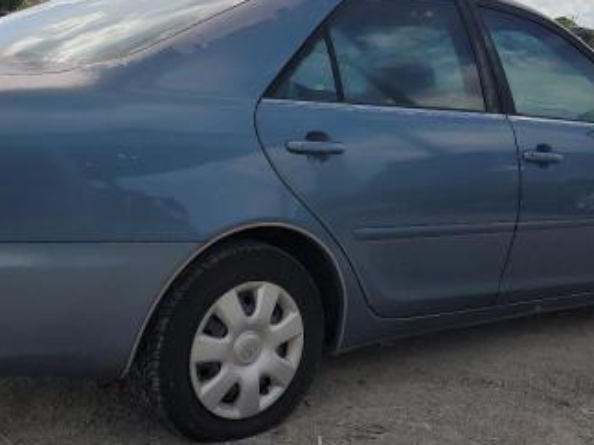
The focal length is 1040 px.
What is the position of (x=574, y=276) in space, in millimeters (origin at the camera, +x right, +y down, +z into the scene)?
(1244, 243, 4686)

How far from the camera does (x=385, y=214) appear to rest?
3766 millimetres

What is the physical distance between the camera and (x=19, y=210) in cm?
291

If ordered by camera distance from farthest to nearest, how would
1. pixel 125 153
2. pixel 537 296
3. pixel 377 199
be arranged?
pixel 537 296 → pixel 377 199 → pixel 125 153

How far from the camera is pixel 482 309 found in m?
4.34

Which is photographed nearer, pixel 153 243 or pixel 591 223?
pixel 153 243

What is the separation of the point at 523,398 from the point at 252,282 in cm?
139

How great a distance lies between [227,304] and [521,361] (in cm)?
180

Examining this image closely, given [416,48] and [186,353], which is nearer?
[186,353]

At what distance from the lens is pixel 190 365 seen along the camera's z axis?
10.9 ft

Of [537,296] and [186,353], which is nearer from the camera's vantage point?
[186,353]

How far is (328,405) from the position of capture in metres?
3.94

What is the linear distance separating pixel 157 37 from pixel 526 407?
2011 mm

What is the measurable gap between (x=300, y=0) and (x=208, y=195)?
2.99 ft

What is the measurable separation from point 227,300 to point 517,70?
6.00 feet

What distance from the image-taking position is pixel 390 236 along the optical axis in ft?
12.5

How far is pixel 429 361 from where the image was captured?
4.54m

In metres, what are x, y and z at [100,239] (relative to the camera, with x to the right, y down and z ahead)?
(-0.58, 0.05, 3.05)

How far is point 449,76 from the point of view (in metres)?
4.17

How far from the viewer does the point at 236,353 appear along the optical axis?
3.43 metres

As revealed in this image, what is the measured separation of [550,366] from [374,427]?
3.90 feet

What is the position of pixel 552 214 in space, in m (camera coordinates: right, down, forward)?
(1.09, -0.04, 4.44)

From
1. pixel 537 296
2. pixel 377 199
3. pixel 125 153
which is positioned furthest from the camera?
pixel 537 296
